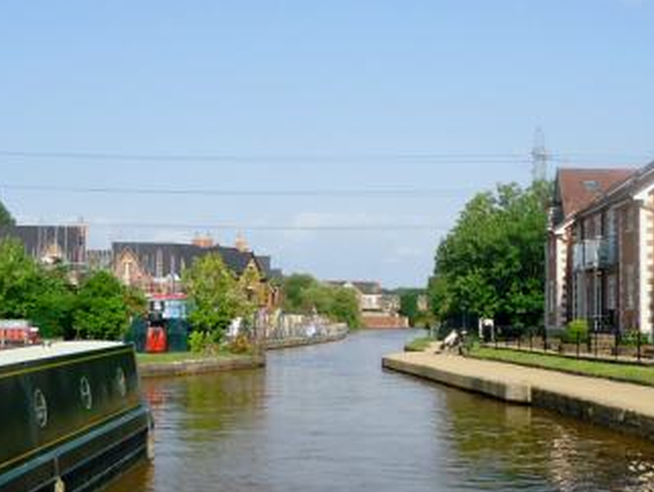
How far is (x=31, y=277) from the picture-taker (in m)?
46.8

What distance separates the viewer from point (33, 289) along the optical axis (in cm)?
4678

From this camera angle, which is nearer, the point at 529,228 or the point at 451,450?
the point at 451,450

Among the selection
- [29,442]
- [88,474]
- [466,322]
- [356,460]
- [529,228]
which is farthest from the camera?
[466,322]

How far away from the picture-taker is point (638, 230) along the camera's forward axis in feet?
121

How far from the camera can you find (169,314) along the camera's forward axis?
62.9 meters

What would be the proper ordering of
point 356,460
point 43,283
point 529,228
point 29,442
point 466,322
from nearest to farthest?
point 29,442 → point 356,460 → point 43,283 → point 529,228 → point 466,322

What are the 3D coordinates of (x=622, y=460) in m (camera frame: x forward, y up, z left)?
(15.44, -3.20, -4.41)

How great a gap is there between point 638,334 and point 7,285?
26.7m

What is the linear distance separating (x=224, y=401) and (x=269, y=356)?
112 feet

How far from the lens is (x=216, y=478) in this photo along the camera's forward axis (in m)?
14.7

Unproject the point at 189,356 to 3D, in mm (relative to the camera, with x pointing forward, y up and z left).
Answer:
(49262, -5074, 6203)

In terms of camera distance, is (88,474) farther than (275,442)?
No

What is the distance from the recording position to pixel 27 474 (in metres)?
10.4

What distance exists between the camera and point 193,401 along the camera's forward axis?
29.5 metres

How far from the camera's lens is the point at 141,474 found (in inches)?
601

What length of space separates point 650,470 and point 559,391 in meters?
9.17

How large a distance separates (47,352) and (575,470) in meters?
7.27

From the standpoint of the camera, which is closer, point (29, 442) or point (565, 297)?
point (29, 442)

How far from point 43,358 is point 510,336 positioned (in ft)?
153

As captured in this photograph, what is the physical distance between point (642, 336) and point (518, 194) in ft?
87.6

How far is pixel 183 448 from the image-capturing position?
18.6 m

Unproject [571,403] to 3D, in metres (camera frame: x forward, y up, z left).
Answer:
(22.05, -3.33, -5.18)
